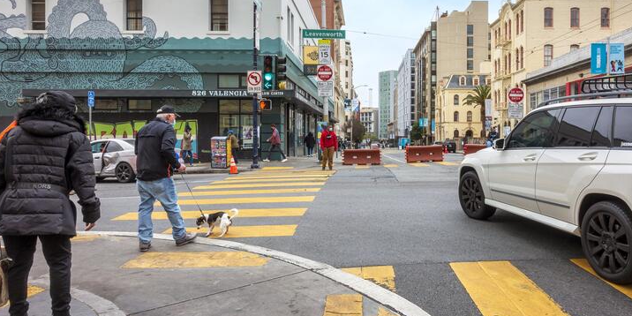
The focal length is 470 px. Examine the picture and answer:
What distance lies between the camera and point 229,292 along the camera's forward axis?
4542 millimetres

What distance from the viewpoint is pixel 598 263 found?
15.4 ft

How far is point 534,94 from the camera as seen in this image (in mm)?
45016

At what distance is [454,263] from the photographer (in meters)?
5.30

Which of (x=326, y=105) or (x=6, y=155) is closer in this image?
(x=6, y=155)

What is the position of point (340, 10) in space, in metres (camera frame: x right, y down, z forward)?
(3.88, -23.67, 75.44)

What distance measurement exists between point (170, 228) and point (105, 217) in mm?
1838

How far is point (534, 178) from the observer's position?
19.2 ft

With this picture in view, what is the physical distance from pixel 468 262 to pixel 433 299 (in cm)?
129

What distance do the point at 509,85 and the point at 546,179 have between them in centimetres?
5252

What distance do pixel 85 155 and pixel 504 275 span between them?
4.11 m

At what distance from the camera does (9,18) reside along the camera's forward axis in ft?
80.4

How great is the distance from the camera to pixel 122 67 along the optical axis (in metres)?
24.2

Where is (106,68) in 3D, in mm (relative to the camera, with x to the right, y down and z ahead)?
(-10776, -4604, 24152)

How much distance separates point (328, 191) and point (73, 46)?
19229mm

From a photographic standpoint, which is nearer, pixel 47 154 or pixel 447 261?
pixel 47 154

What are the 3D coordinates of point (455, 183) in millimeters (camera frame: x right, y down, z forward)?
(3767, 682, 12762)

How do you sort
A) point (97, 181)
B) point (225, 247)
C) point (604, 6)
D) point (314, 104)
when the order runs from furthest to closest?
point (604, 6), point (314, 104), point (97, 181), point (225, 247)

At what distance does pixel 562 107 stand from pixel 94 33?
79.6 feet

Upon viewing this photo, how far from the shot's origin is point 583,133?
17.0ft

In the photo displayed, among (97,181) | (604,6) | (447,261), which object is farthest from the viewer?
(604,6)

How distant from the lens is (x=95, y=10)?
24.4m
